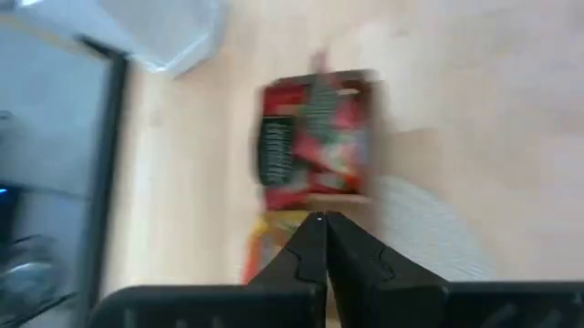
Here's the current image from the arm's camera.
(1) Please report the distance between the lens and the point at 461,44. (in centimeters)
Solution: It's roughly 23.5 cm from the lens.
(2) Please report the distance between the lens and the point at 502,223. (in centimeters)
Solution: It's roughly 19.7 cm from the lens.
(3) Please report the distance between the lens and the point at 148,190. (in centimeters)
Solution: It's roughly 32.6 cm from the lens.
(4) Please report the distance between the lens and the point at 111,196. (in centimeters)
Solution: It's roughly 33.9 cm from the lens.
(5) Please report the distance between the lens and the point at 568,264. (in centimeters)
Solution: It's roughly 17.9 cm from the lens.
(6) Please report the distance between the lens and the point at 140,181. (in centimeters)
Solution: It's roughly 33.4 cm from the lens.
